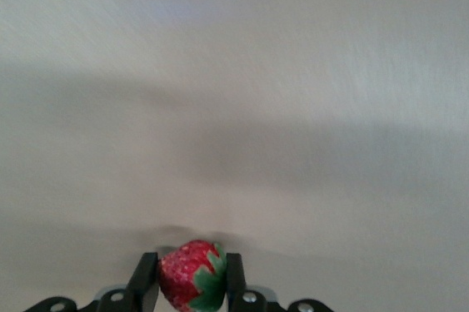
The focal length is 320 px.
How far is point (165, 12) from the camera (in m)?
0.138
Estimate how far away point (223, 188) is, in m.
0.157
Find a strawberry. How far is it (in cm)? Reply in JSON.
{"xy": [192, 269], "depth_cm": 13.4}
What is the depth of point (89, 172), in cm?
15.3
